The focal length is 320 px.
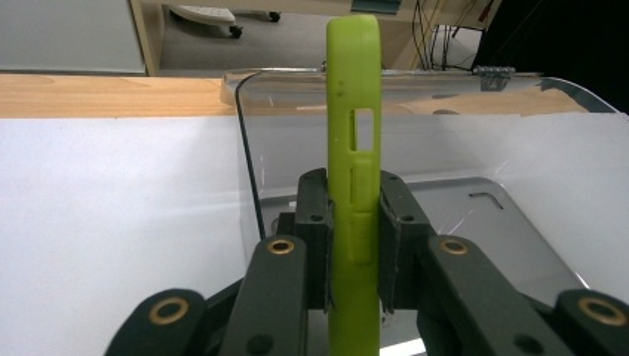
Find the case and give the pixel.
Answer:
(355,149)

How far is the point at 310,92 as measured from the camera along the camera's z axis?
171 millimetres

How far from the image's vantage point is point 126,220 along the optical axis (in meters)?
0.202

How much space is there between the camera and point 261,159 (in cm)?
25.7

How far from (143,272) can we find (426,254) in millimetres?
168

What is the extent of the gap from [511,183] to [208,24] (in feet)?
6.283

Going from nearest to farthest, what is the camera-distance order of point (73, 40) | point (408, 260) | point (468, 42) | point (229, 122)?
point (408, 260), point (229, 122), point (73, 40), point (468, 42)

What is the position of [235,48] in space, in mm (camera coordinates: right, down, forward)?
(-419, -676, 1673)

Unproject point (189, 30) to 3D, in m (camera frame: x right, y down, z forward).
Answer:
(-0.682, -0.795, 1.725)

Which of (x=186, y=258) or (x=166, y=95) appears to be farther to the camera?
(x=166, y=95)

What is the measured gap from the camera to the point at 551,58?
1203 mm

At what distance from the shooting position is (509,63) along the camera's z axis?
1.228 m

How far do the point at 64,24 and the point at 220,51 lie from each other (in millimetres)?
665

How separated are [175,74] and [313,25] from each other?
991mm

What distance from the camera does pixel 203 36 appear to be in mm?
1710

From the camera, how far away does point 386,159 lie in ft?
0.873

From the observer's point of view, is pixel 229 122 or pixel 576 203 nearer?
pixel 576 203

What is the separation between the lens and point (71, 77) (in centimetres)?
32.2
